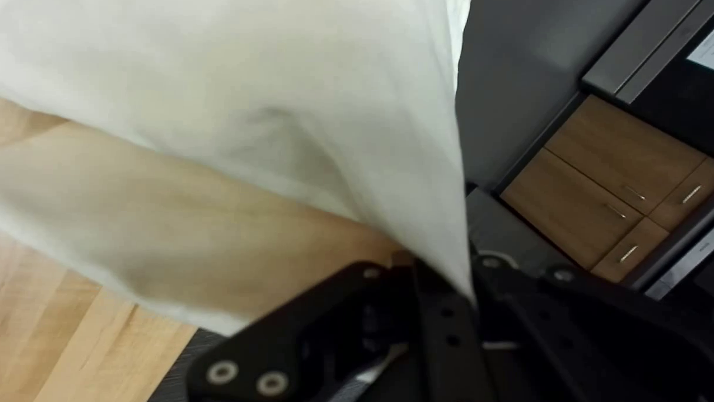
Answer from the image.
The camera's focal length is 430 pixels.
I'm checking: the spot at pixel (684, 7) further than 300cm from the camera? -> No
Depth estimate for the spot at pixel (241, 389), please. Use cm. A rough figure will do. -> Roughly 8cm
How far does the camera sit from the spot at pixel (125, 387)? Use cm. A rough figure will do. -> Roughly 38cm
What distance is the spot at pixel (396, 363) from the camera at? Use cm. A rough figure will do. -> Roughly 9cm
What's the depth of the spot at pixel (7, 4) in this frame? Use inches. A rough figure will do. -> Roughly 7in
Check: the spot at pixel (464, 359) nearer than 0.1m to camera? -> Yes
